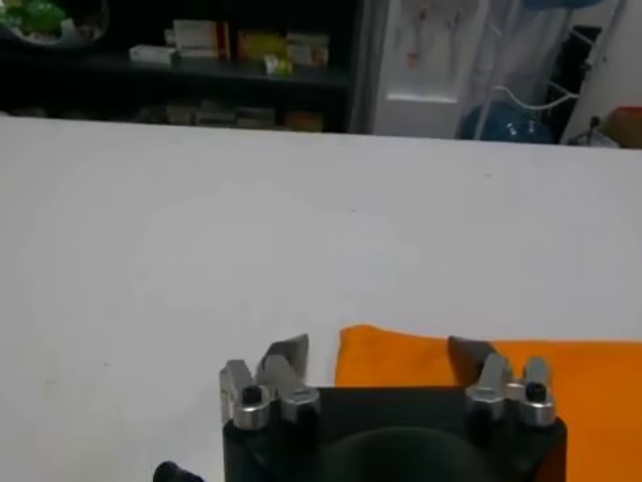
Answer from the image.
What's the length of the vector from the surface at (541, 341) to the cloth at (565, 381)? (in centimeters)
2.6

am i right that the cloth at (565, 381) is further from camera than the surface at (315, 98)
nope

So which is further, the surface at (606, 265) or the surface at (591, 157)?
surface at (591, 157)

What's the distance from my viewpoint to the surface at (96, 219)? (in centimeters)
30.0

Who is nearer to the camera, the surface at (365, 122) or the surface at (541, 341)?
surface at (541, 341)

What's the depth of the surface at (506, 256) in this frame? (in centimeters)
29.0

